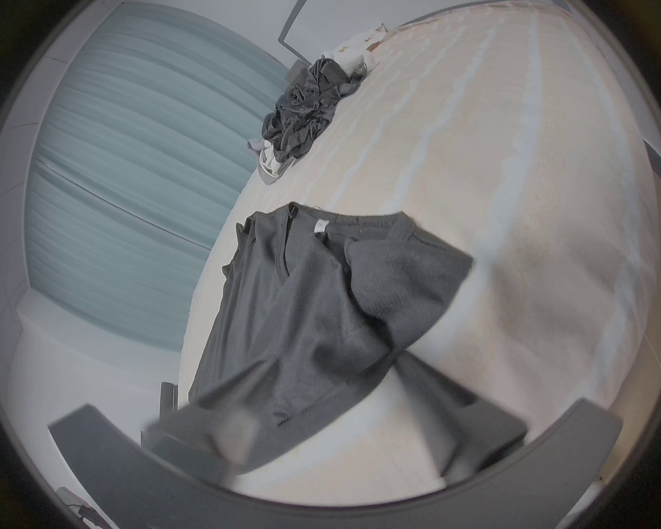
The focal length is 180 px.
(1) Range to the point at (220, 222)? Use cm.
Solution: 141.6
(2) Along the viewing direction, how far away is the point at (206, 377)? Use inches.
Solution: 11.4
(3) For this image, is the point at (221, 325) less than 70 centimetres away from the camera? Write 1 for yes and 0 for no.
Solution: 1
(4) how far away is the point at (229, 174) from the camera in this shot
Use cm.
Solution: 126.3
